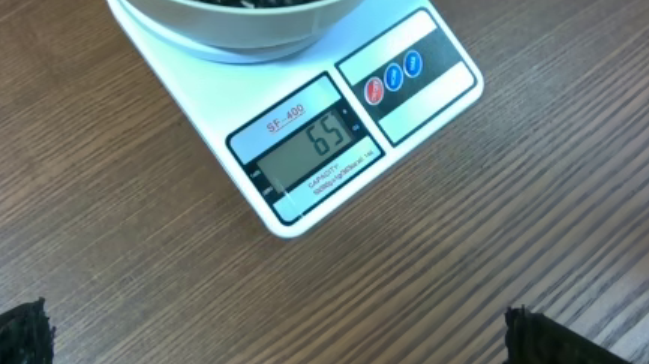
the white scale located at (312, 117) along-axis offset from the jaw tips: 17 centimeters.
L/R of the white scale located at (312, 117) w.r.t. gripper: Right.
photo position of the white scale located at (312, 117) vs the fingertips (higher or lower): Higher.
